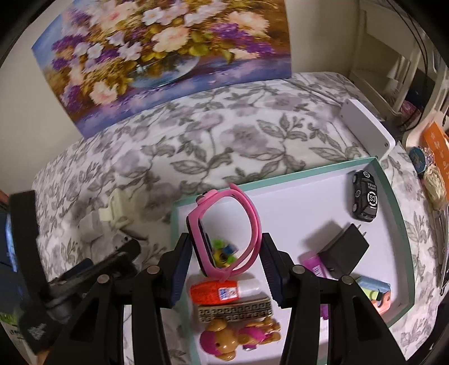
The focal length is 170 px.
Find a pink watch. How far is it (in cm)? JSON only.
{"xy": [201, 242], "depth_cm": 10.7}
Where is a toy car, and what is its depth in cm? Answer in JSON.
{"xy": [364, 208], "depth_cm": 15.6}
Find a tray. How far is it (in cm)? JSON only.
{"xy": [303, 208], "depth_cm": 19.4}
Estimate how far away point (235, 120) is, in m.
0.275
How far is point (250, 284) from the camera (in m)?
0.155
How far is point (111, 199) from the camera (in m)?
0.229
